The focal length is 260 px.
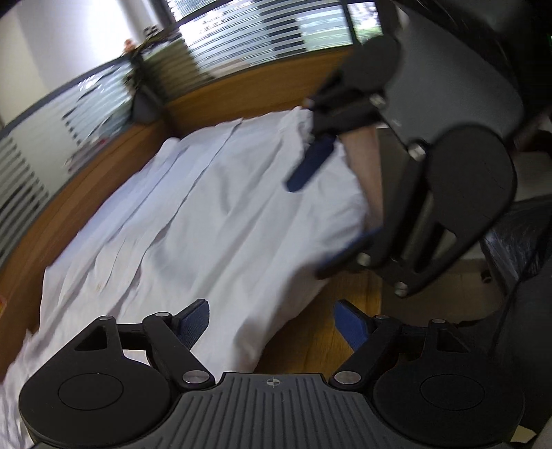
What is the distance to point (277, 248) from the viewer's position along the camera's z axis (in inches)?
10.30

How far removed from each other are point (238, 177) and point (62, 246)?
16.92 inches

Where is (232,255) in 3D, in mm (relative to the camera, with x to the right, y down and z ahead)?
(-47, 18, 276)

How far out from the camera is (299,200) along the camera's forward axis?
308mm

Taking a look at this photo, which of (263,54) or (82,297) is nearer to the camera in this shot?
(82,297)

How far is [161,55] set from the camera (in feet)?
1.855

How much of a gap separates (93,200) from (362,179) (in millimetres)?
585

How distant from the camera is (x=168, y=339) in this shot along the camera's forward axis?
0.252 ft

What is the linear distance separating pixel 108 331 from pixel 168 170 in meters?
0.561

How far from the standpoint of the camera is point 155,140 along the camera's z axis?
0.683 meters

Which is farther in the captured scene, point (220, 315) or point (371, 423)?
point (220, 315)

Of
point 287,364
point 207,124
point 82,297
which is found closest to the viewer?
point 287,364

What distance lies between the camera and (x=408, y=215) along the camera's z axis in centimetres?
11.2

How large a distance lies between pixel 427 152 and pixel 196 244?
0.289 meters

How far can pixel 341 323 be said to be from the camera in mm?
119

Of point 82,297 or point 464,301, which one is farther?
point 464,301

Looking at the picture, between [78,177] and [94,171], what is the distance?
0.161ft

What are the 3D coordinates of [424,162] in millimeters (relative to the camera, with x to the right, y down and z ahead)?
(69, -35, 102)

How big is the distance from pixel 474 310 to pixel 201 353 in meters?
1.023

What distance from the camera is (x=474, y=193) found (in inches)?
3.14

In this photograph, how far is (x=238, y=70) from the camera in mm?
579

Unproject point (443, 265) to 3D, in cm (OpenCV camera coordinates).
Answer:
(7.2, 1.1, 9.4)

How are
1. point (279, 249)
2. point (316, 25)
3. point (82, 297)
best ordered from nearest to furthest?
point (279, 249) → point (82, 297) → point (316, 25)
